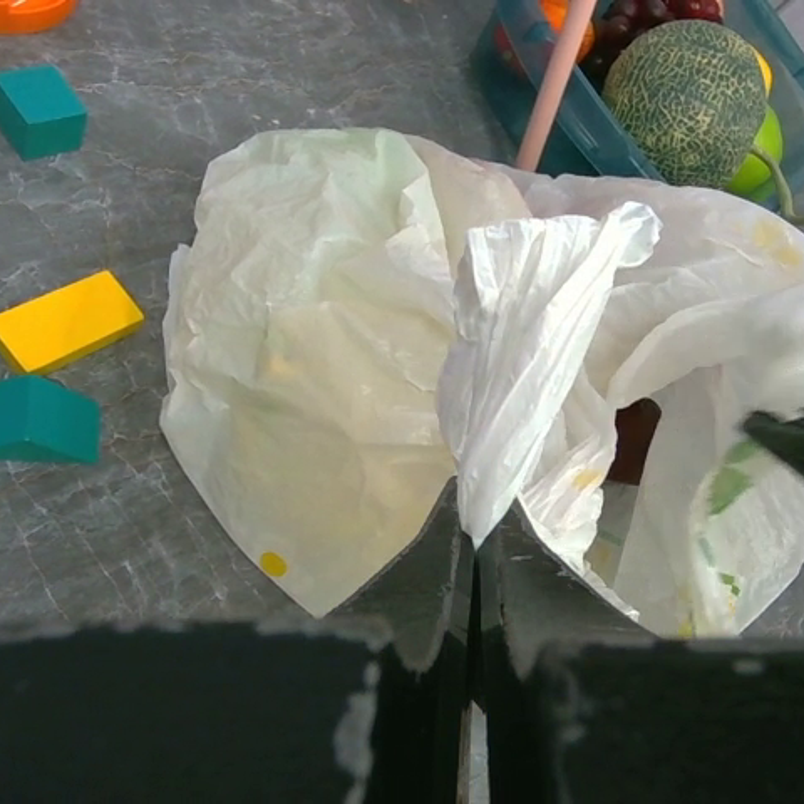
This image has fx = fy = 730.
[request] Do you know how wide the small yellow block near x=51, y=330 is? In meters, please. Reply in plain English.
[reply] From the image, the width of the small yellow block near x=51, y=330 is estimated at 0.028 m.
[request] Length of the small yellow block near x=51, y=330? In meters, please. Reply in plain English.
[reply] The longest measurement of the small yellow block near x=51, y=330 is around 0.051 m.
[request] The small yellow block near x=51, y=330 and the teal block near x=15, y=419: distance? In meters, please. Reply in plain English.
[reply] The vector from the small yellow block near x=51, y=330 to the teal block near x=15, y=419 has a length of 0.041 m.
